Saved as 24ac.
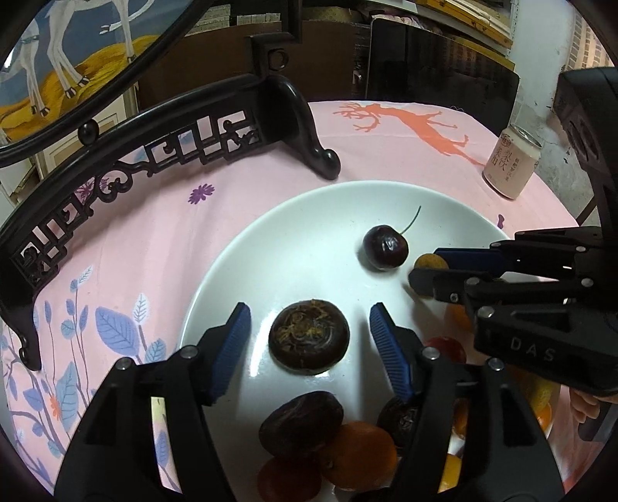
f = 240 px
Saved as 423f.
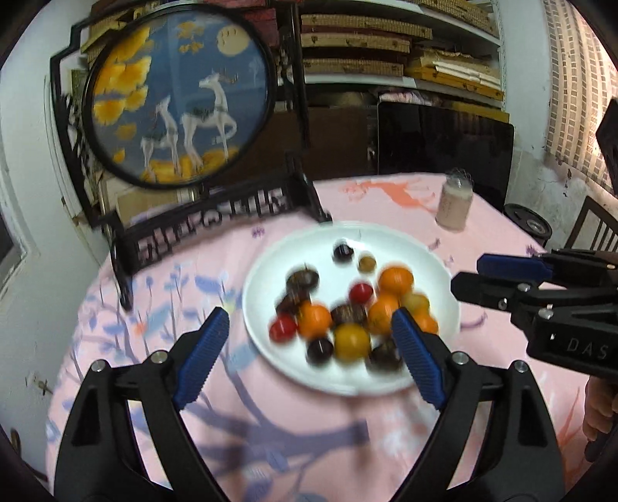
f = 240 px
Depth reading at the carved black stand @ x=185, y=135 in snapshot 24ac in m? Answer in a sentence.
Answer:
Relative to the camera, the carved black stand @ x=185, y=135 in snapshot 24ac sits at a depth of 0.176 meters.
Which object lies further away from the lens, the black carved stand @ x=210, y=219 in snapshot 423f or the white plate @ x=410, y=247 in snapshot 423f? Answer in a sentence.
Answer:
Measured from the camera, the farther of the black carved stand @ x=210, y=219 in snapshot 423f and the white plate @ x=410, y=247 in snapshot 423f is the black carved stand.
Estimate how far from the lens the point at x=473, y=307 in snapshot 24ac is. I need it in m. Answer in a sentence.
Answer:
The depth of the point at x=473, y=307 in snapshot 24ac is 0.083 meters.
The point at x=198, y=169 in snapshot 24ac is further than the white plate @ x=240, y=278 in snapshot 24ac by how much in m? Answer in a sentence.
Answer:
Seen from the camera, the point at x=198, y=169 in snapshot 24ac lies further off than the white plate @ x=240, y=278 in snapshot 24ac by about 0.095 meters.
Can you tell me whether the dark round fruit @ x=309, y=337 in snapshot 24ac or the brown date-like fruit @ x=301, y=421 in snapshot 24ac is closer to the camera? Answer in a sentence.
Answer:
Comparing how far the dark round fruit @ x=309, y=337 in snapshot 24ac and the brown date-like fruit @ x=301, y=421 in snapshot 24ac are from the camera, the nearer is the brown date-like fruit.
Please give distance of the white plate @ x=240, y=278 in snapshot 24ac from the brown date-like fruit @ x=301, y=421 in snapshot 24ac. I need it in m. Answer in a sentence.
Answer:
The direct distance between the white plate @ x=240, y=278 in snapshot 24ac and the brown date-like fruit @ x=301, y=421 in snapshot 24ac works out to 0.081 meters.
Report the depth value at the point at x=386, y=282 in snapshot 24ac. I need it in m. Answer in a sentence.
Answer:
Seen from the camera, the point at x=386, y=282 in snapshot 24ac lies at a depth of 0.152 meters.
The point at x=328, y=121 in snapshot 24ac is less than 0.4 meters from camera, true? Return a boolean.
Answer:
true
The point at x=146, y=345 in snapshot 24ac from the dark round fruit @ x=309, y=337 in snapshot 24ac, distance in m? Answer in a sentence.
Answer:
The point at x=146, y=345 in snapshot 24ac and the dark round fruit @ x=309, y=337 in snapshot 24ac sit about 0.112 meters from each other.
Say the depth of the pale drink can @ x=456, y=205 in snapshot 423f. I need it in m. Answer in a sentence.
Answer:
The camera sees the pale drink can @ x=456, y=205 in snapshot 423f at a depth of 0.364 meters.
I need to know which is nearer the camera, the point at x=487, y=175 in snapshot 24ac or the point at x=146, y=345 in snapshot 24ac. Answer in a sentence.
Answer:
The point at x=487, y=175 in snapshot 24ac and the point at x=146, y=345 in snapshot 24ac differ in depth, and the closer of them is the point at x=146, y=345 in snapshot 24ac.
